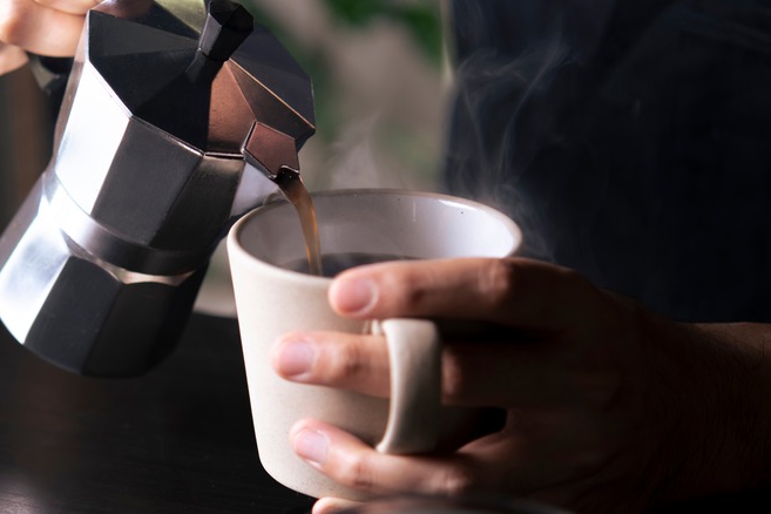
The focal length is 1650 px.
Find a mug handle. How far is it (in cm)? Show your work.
Location: (411, 385)
Endpoints: (411, 319), (412, 452)
Size in the image = √((412 − 411)² + (452 − 319)²) = 133 px
Real size ≈ 3.7 cm
Distance = focal length × real size / size in the image = 1650 × 3.7 / 133 = 45.9 cm
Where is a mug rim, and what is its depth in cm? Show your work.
Location: (362, 193)
Endpoints: (228, 232), (512, 218)
Size in the image = √((512 − 228)² + (232 − 218)²) = 284 px
Real size ≈ 9.0 cm
Distance = focal length × real size / size in the image = 1650 × 9.0 / 284 = 52.3 cm
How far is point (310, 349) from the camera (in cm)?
47.7
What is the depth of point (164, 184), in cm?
54.9
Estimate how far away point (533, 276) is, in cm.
48.9
